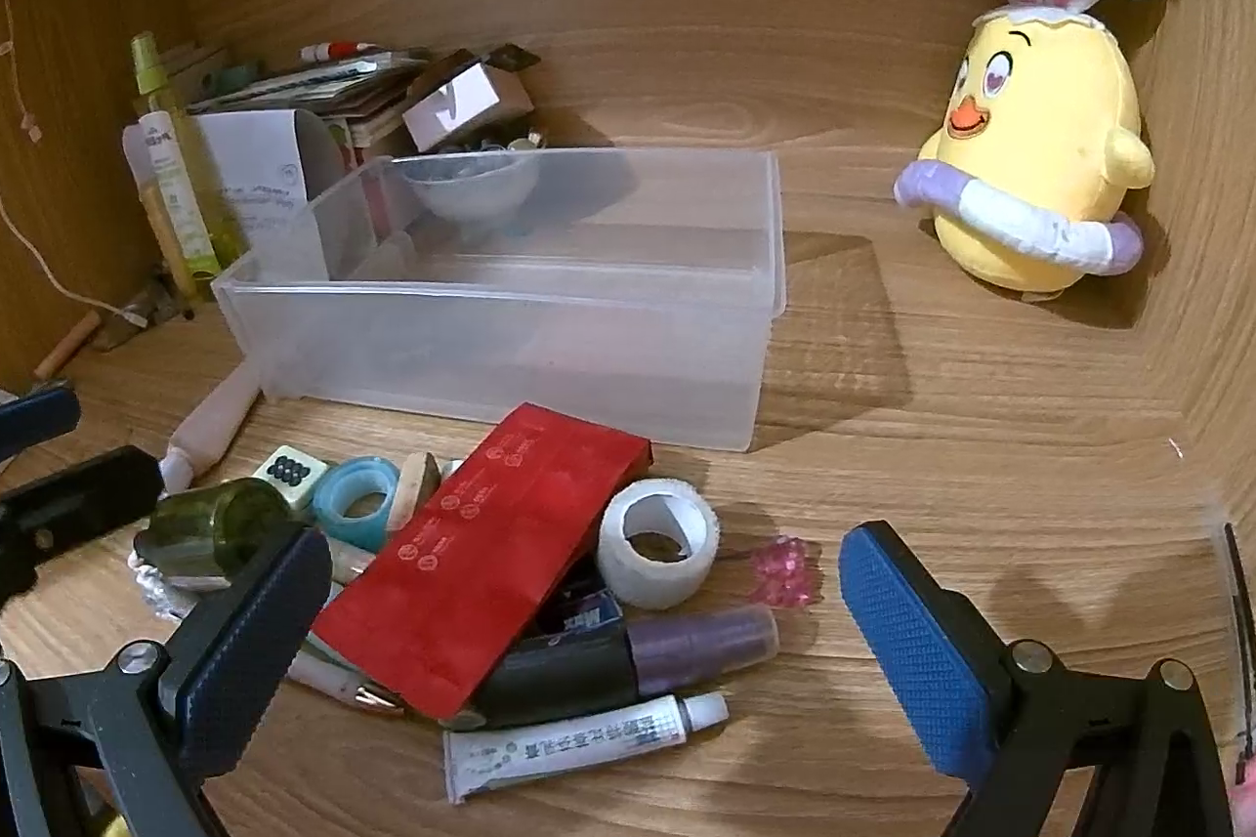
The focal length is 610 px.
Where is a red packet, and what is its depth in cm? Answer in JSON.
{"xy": [467, 572], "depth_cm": 17.6}
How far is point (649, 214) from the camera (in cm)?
35.1
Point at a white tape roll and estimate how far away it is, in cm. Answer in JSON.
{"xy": [656, 506], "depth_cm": 19.8}
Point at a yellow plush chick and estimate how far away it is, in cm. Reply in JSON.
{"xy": [1042, 123], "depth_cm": 22.6}
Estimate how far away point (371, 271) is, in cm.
37.2
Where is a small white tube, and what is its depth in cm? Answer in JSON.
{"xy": [494, 758], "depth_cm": 14.3}
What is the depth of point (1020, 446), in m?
0.217
